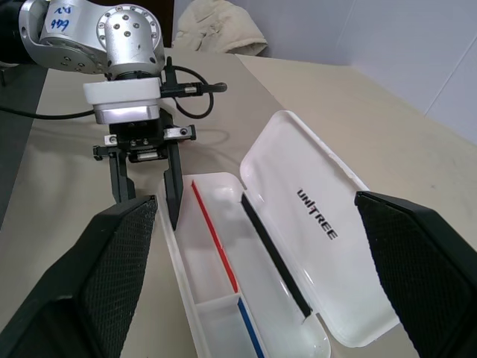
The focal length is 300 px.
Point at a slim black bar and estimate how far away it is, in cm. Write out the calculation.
Pixel: (273, 256)
Edges: (241, 197), (309, 315)
Apparent span = √((309 - 241)² + (315 - 197)²) = 136 px
Real span ≈ 13.2 cm
Depth = focal length · real span / apparent span = 300 · 13.2 / 136 = 29.1 cm
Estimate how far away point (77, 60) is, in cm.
26.6
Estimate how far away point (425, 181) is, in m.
0.446
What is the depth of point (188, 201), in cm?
30.6
